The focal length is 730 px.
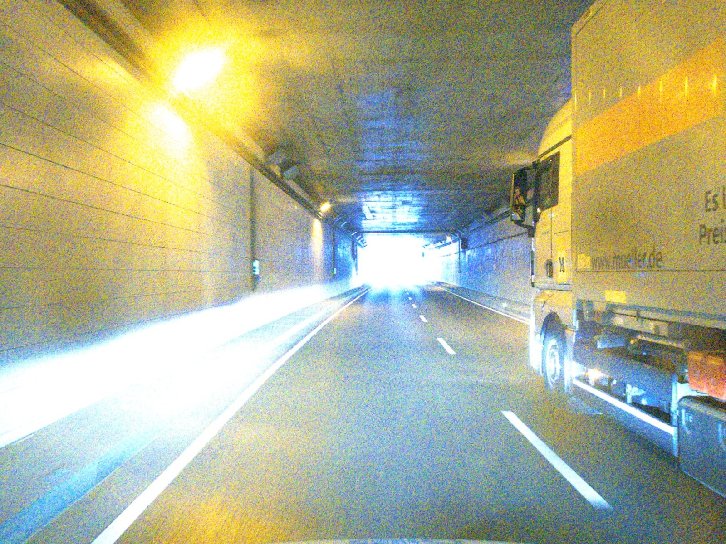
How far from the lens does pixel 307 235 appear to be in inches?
1129

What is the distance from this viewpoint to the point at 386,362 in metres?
12.2

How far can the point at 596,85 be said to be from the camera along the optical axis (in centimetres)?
689

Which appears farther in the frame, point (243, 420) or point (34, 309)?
point (243, 420)

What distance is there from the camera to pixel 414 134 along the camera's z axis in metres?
17.6

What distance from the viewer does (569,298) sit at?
26.2ft

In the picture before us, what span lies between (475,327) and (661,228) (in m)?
14.8

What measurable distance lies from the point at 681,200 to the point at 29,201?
196 inches

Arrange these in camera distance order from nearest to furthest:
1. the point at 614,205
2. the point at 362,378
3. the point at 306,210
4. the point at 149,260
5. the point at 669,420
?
the point at 669,420 → the point at 614,205 → the point at 149,260 → the point at 362,378 → the point at 306,210

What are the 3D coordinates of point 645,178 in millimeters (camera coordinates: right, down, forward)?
(2246, -710, 5817)

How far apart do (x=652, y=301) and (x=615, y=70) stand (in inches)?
80.9

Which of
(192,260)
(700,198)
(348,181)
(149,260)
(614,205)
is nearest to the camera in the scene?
(700,198)

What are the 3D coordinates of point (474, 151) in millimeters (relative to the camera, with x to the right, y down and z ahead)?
(3137, -3212, 20487)

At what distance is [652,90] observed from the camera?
562cm

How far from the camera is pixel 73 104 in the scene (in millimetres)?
6851

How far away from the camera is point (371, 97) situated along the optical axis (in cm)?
1379

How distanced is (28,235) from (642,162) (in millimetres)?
4953

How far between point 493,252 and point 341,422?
1319 inches

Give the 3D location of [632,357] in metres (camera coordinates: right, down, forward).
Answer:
(2.36, 0.71, 6.39)

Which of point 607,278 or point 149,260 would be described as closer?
point 607,278

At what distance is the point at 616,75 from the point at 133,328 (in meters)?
5.74

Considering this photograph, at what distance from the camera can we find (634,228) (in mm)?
5926

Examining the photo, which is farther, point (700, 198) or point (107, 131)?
point (107, 131)
